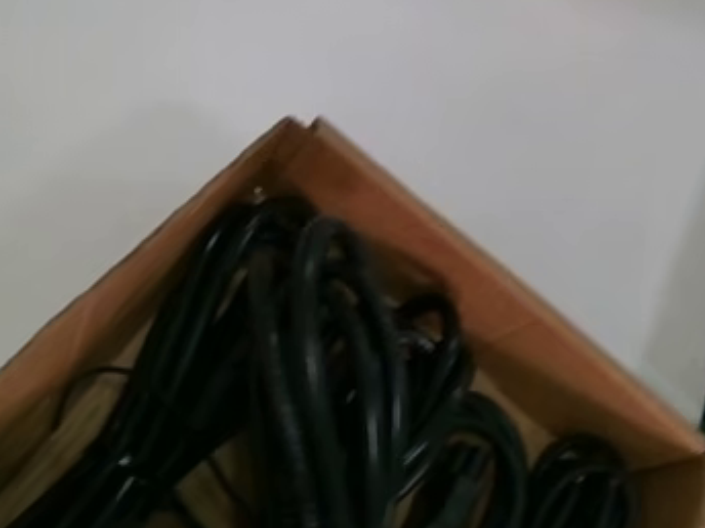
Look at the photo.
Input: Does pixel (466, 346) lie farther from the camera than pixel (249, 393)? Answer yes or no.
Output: Yes
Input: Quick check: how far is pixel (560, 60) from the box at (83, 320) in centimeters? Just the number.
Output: 28.1
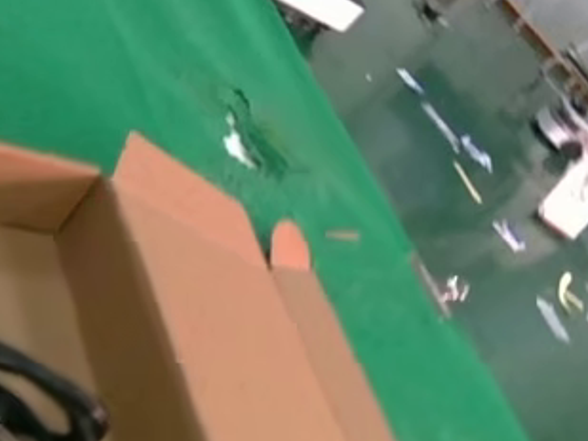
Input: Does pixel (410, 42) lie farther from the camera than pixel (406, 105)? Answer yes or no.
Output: Yes
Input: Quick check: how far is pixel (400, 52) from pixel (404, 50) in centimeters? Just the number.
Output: 8.2
